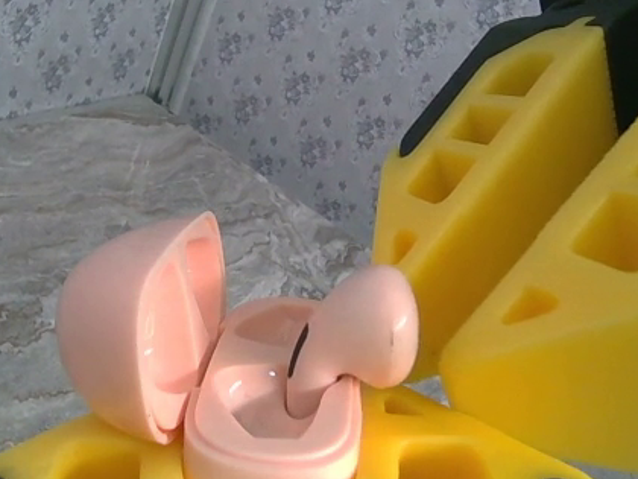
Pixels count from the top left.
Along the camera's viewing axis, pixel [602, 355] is 7.0 centimeters out.
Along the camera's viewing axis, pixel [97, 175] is 60.4 centimeters out.
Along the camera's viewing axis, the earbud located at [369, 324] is 7.3 centimeters out.
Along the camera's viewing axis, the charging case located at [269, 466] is 6.4 centimeters out.
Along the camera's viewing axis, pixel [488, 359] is 7.5 centimeters out.
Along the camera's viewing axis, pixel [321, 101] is 77.2 centimeters out.
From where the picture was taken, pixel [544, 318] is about 7.4 centimeters away.
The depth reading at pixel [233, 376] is 7.8 centimeters.
